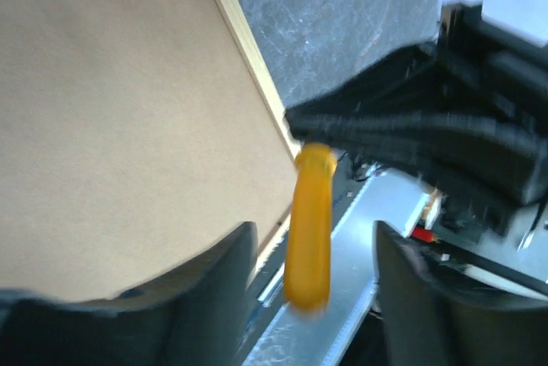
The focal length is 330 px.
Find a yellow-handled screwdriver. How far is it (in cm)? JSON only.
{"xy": [306, 276], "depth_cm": 10.5}
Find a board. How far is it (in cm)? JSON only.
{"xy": [142, 148], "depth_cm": 24.1}
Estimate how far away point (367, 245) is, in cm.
75.0
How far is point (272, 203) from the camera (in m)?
0.40
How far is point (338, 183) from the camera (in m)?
0.53
